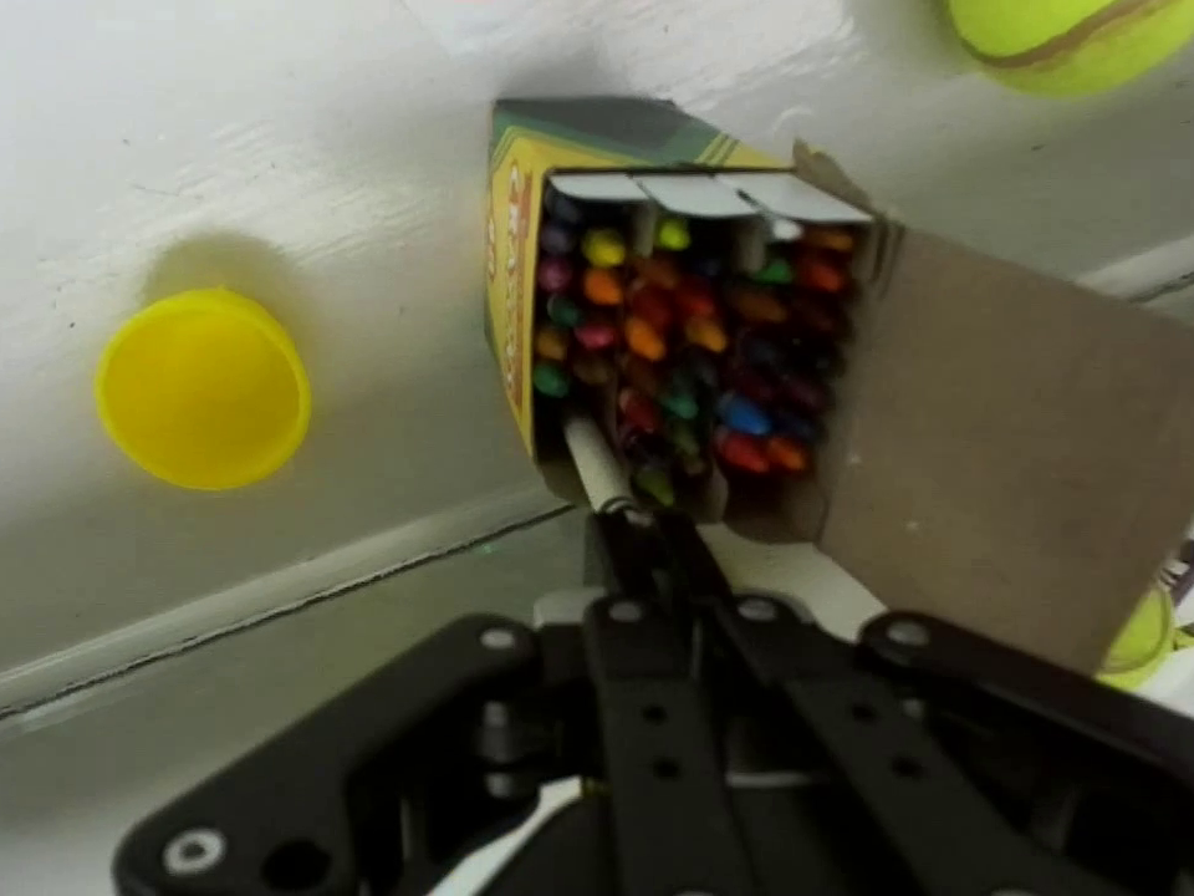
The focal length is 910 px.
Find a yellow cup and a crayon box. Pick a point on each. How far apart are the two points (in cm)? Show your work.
Yellow cup: at (200, 387), depth ~ 29.0 cm
Crayon box: at (857, 390), depth ~ 18.2 cm
Gap in the image plane ~ 16.4 cm
Depth gap = 29.0 - 18.2 = 10.8 cm
Total distance = sqrt(gap in the image plane**2 + depth gap**2) = sqrt(16.4**2 + 10.8**2) = 19.6 cm
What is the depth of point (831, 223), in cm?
17.0
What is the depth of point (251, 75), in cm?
25.4
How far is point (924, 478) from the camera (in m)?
0.168
